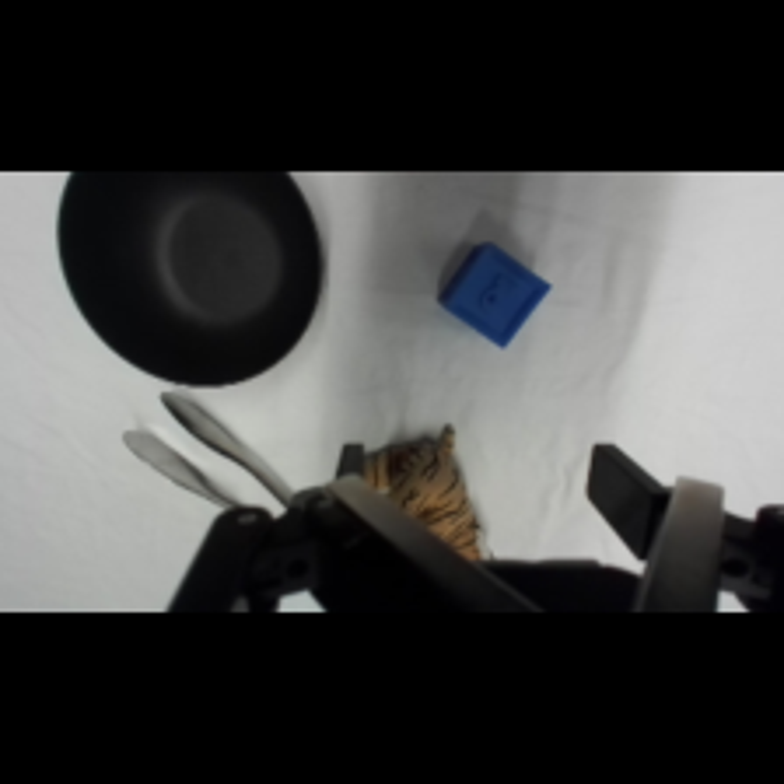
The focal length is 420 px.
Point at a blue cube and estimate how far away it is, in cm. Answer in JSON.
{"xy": [491, 292], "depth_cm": 30.5}
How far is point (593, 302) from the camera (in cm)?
35.4
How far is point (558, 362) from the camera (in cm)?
36.8
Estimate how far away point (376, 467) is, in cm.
37.9
